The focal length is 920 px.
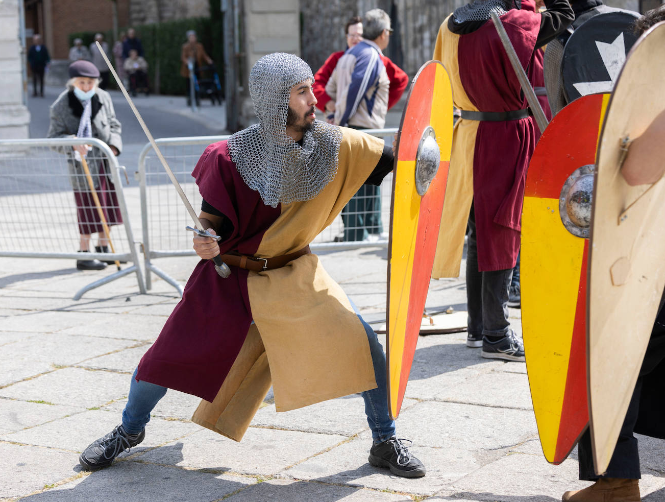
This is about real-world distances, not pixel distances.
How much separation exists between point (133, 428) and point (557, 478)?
1448mm

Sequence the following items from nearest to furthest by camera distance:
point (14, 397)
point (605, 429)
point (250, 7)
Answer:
point (605, 429), point (14, 397), point (250, 7)

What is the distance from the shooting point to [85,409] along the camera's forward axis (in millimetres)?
3872

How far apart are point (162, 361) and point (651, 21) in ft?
5.95

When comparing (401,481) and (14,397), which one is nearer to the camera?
(401,481)

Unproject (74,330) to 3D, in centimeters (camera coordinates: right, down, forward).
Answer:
(-145, 45, 519)

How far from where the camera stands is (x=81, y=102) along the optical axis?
6.89m

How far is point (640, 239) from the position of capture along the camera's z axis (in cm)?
226

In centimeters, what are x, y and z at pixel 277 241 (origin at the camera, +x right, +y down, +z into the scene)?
(-18, -3, 302)

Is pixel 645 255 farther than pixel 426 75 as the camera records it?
No

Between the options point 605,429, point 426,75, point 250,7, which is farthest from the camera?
point 250,7

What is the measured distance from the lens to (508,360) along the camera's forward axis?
4.40 m

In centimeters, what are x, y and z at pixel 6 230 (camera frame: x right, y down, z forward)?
(-224, -14, 636)

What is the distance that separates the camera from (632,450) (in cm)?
268

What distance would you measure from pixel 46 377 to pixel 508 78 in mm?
2569

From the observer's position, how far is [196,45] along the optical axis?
21.7 m

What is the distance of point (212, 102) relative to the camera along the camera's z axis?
22.7m

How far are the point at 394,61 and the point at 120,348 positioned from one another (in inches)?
503

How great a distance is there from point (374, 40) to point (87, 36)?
27.5 meters

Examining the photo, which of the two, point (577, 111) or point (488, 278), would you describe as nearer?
point (577, 111)

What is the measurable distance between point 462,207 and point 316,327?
1.70 metres

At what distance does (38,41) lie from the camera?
26.0m

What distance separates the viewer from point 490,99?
434 centimetres
